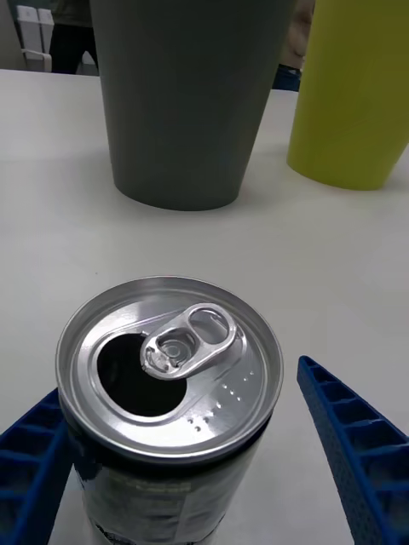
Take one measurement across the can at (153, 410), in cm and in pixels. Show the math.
Physical size: about 4.5 cm
Edges: (63, 410), (272, 410)
Apparent size = 272 - 63 = 209 px
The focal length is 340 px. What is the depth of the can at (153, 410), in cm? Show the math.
Distance from the camera = focal length * physical size / apparent size = 340 * 4.5 / 209 = 7.3 cm
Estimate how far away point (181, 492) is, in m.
0.071
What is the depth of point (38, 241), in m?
0.287
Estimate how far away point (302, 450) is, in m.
0.173
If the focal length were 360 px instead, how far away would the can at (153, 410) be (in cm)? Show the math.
Distance from the camera = focal length * physical size / apparent size = 360 * 4.5 / 209 = 7.8 cm
